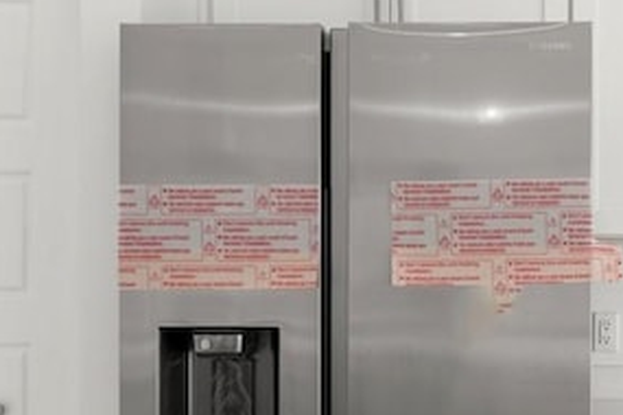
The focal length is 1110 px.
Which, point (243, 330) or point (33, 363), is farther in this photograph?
point (33, 363)

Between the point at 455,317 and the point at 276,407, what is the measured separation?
401mm

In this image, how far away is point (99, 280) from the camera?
2553 millimetres

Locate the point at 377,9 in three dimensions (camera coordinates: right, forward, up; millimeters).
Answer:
(160, 2721, 478)

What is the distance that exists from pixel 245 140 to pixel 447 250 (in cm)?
45

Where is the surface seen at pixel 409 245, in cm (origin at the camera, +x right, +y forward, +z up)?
(19, 219, -8)

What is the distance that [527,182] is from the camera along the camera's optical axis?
2.17 metres

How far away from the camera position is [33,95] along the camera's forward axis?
9.02 ft

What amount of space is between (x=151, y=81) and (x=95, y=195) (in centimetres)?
39

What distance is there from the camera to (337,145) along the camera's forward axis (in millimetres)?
2233

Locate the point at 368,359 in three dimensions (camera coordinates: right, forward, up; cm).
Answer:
(11, 219, -30)

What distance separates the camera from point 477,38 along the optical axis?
2.20 metres

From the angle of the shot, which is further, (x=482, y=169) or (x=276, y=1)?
(x=276, y=1)

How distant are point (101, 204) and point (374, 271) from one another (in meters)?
0.70

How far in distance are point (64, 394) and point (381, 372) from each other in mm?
849

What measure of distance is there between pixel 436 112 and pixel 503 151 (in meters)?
0.16

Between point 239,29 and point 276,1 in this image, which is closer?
point 239,29

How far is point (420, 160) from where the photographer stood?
86.7 inches

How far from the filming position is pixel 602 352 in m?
2.95

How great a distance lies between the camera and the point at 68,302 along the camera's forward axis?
2.60 metres

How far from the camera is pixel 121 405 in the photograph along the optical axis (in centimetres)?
224
